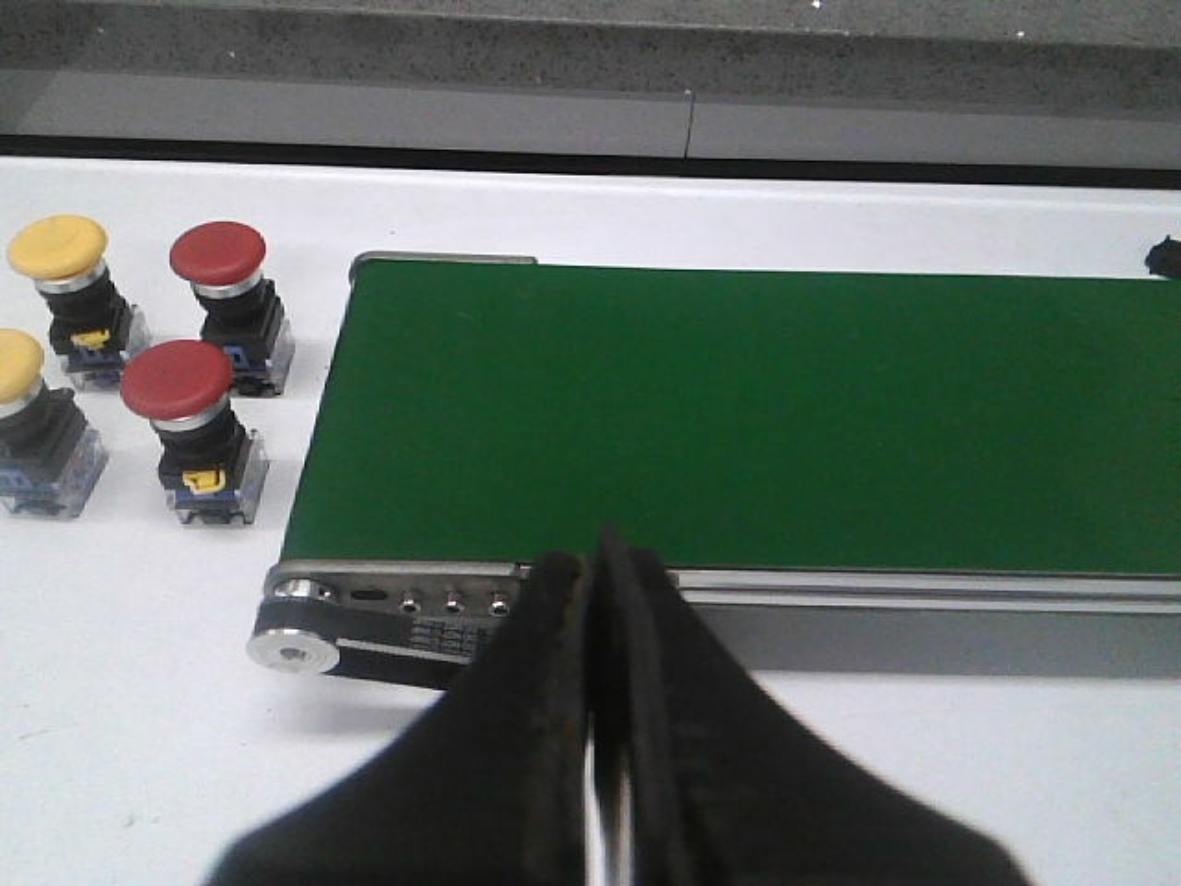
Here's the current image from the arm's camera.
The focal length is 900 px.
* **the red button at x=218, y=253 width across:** 3.7cm
